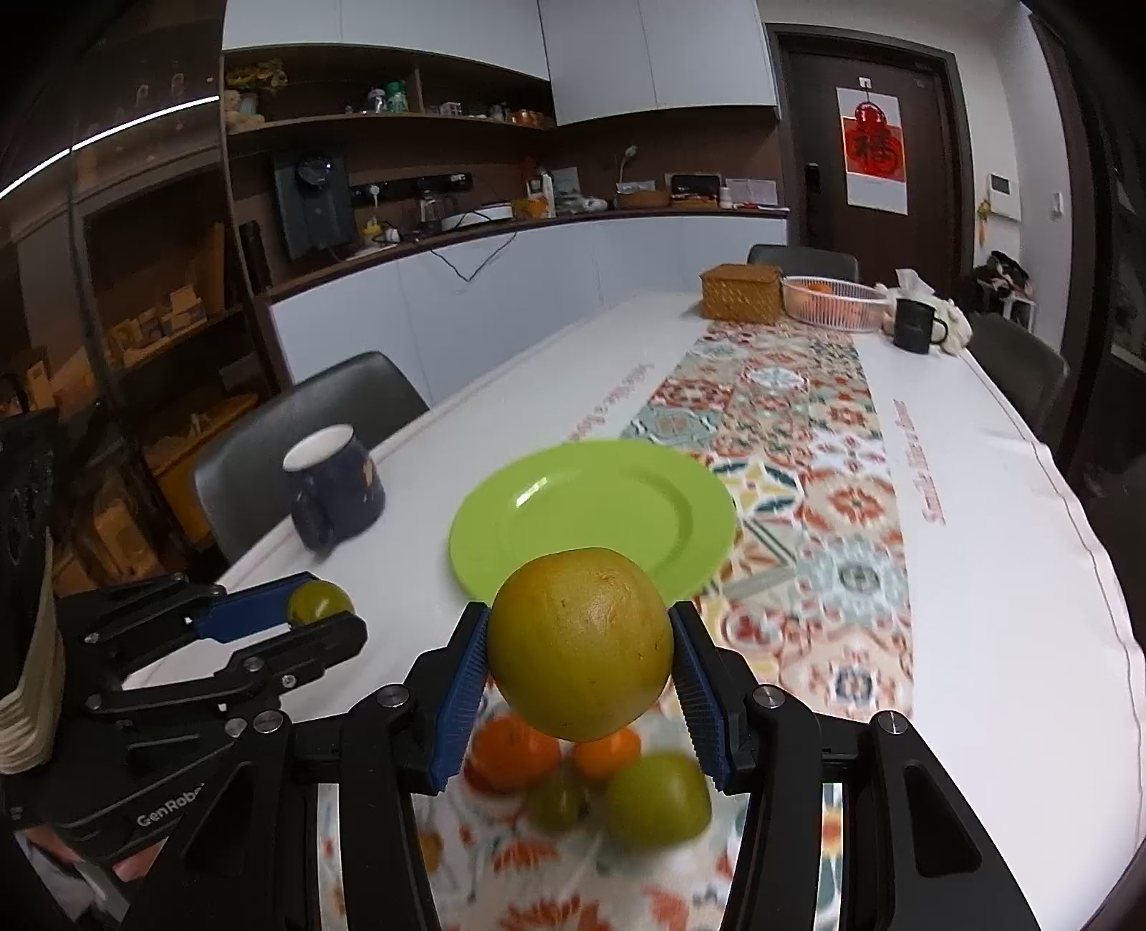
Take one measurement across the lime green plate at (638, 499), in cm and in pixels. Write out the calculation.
Physical span ~ 21.8 cm
Edges: (453, 521), (735, 522)
Span in the image = sqrt((735 - 453)**2 + (522 - 521)**2) = 282 px
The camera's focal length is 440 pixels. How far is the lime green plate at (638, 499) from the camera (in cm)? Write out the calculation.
Depth = focal length * physical span / span in the image = 440 * 21.8 / 282 = 34.0 cm
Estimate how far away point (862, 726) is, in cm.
6.7
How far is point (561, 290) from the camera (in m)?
1.675
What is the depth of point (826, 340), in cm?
69.9
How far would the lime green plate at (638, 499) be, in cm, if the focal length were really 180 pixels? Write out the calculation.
Depth = focal length * physical span / span in the image = 180 * 21.8 / 282 = 13.9 cm
